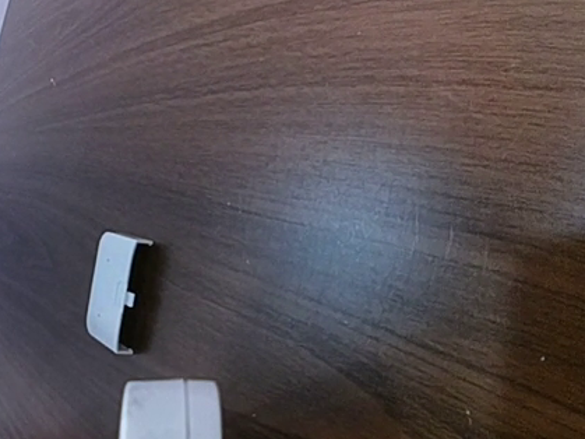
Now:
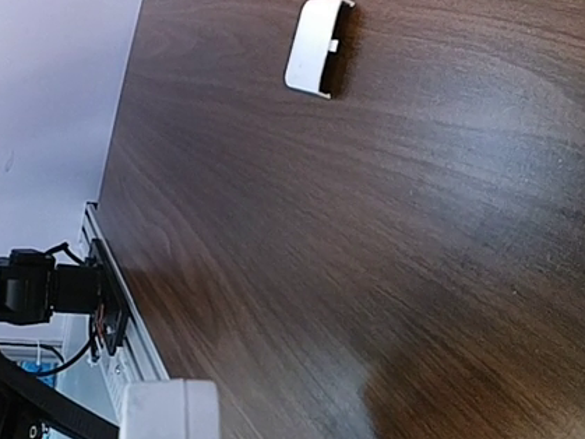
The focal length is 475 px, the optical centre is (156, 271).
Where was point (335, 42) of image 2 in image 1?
[132, 295]
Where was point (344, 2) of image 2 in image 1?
[140, 243]
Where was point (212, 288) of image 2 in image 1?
out of view
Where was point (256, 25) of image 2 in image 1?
[62, 239]
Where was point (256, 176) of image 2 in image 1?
[72, 417]
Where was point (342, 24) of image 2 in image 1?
[140, 269]
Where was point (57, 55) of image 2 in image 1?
out of view
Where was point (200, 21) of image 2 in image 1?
[15, 214]
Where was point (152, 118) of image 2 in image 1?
out of view
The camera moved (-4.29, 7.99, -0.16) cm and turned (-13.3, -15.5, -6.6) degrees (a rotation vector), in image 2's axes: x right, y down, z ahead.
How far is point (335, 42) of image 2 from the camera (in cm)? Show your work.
Match in image 1: (132, 295)
Lens distortion: too large to triangulate
Estimated depth: about 21.1 cm
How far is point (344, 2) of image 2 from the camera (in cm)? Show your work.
Match in image 1: (140, 243)
Lens distortion: too large to triangulate
Estimated depth: about 20.4 cm
